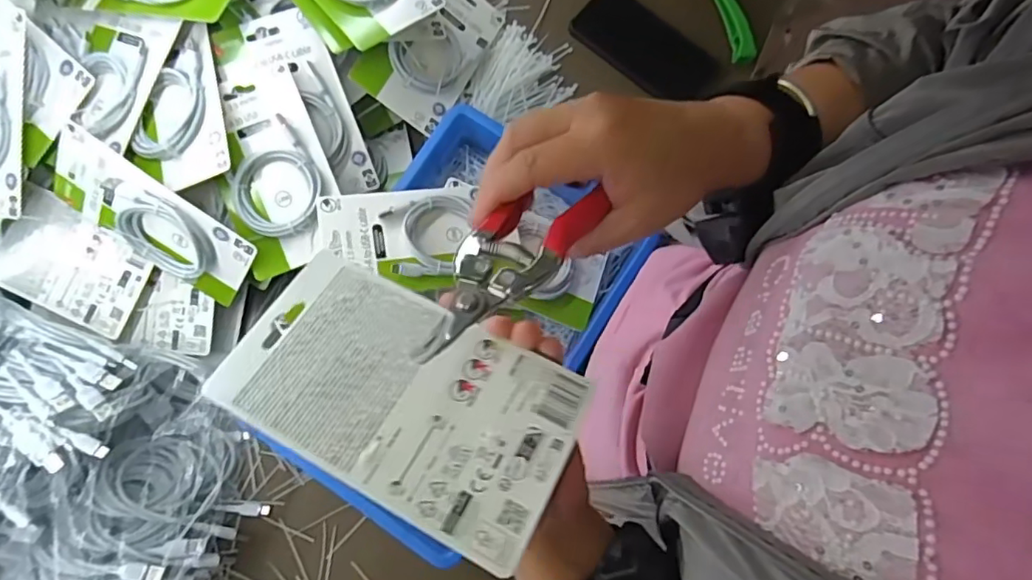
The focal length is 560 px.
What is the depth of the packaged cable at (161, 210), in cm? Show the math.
Opposite edges: (54, 152), (244, 282)
Real size ≈ 20.2 cm
Size in the image = √((244 - 54)² + (282 - 152)²) = 230 px
Distance = focal length · real size / size in the image = 560 · 20.2 / 230 = 49.2 cm
